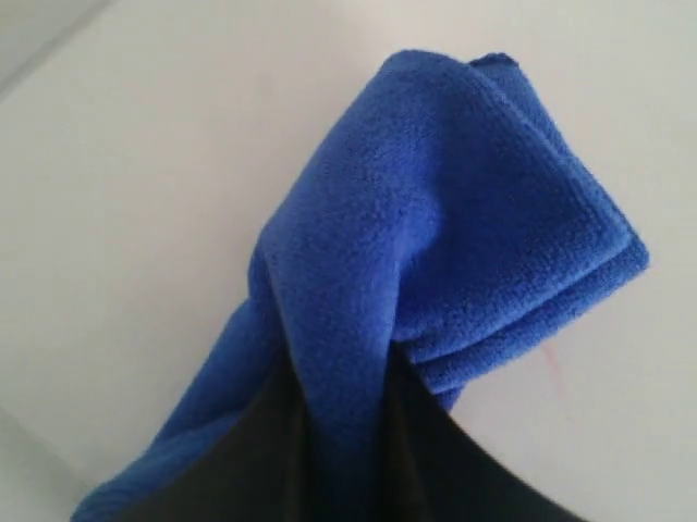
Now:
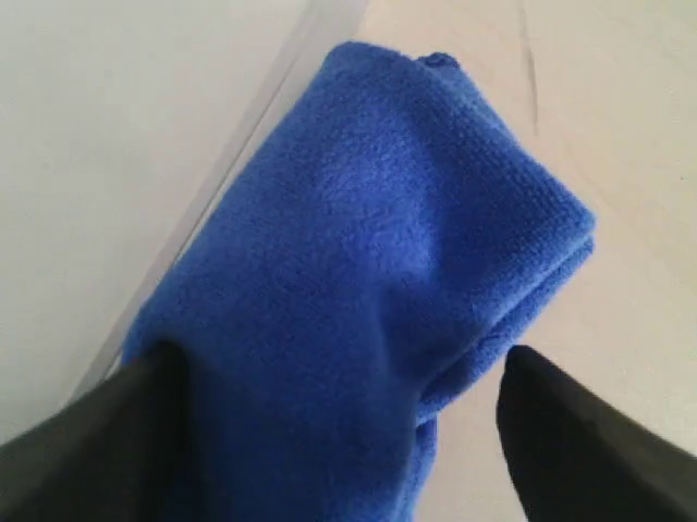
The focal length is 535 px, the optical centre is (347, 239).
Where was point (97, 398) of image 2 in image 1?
on the gripper
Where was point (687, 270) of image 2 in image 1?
out of view
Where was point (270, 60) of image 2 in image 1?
out of view
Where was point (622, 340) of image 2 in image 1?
out of view
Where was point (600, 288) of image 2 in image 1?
out of view
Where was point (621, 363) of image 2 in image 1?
out of view
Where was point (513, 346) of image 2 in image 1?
on the gripper
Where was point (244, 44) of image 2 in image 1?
out of view
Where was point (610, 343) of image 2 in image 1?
out of view
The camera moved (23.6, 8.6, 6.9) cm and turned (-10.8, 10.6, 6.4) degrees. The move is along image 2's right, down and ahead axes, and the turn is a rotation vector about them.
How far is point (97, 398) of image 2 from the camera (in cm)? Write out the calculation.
In image 1: it moves with the camera, so can't triangulate
Depth ≈ 9.0 cm
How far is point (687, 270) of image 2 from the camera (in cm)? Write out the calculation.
In image 1: out of view, so can't triangulate
Depth ≈ 17.1 cm
